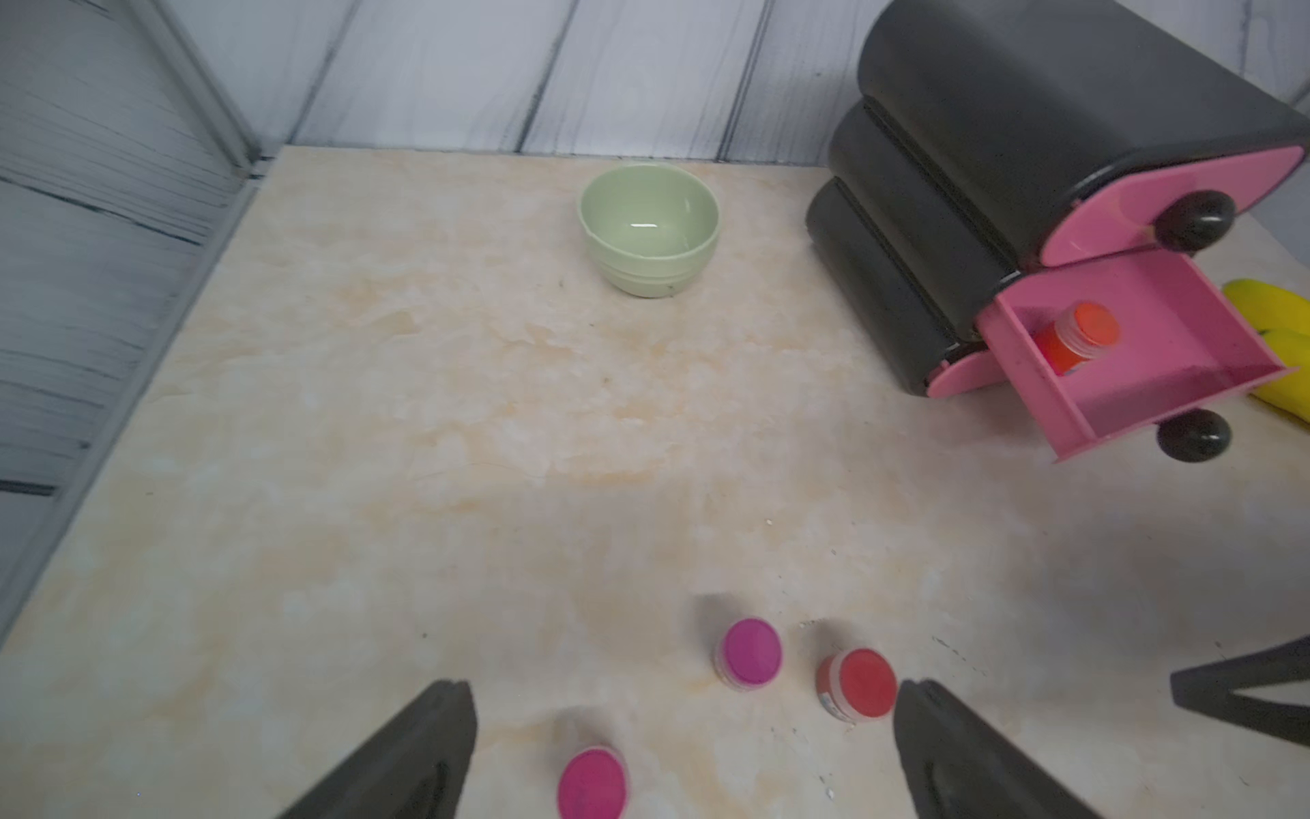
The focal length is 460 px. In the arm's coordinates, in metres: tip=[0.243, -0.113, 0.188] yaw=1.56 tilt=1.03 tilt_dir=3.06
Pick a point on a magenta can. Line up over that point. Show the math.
Magenta can: pixel (748, 655)
Where the gripper would land: (630, 719)
Error right in the picture: about 0.058 m
Error up in the picture: about 0.026 m
Picture right, in the arm's axes = (cos(yaw), sin(yaw)) = (cos(1.56), sin(1.56)) = (0.011, 1.000)
Picture up, in the arm's axes = (-sin(yaw), cos(yaw)) = (-1.000, 0.011)
Move = error right * picture right + error up * picture up = 0.058 * (0.011, 1.000) + 0.026 * (-1.000, 0.011) = (-0.025, 0.058) m
Target = tip + move = (0.243, -0.113) + (-0.025, 0.058) = (0.218, -0.055) m
Distance to move = sqrt((-0.025)^2 + 0.058^2) = 0.063 m
Already lined up (within 0.02 m)? 0.063 >= 0.02, so no
